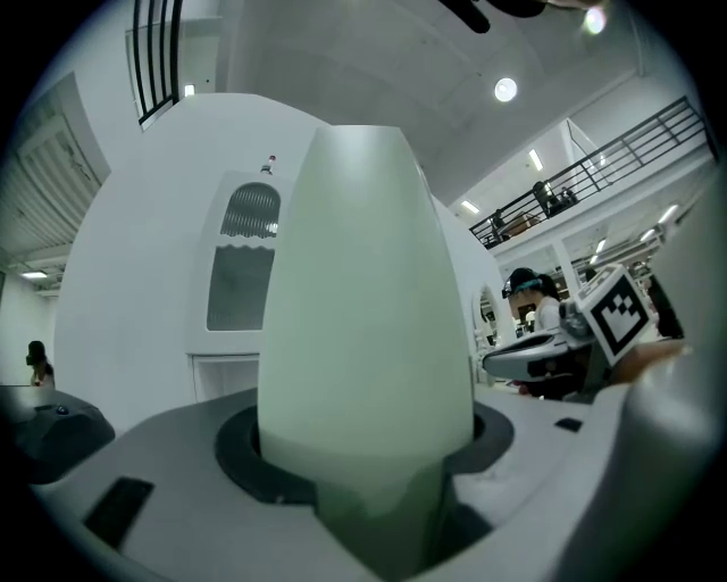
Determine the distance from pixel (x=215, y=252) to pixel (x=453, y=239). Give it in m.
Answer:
About 1.859 meters
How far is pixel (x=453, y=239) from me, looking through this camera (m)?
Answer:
About 1.614 meters
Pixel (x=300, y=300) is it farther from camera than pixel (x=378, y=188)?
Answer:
No
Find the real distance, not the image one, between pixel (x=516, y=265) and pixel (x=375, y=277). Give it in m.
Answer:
About 5.508 meters
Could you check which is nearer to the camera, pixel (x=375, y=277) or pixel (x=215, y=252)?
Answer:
Pixel (x=375, y=277)
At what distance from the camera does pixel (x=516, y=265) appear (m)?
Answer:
About 3.737 meters
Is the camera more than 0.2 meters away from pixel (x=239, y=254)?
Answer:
Yes
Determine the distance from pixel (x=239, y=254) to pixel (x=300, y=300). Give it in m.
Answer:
About 0.513 meters
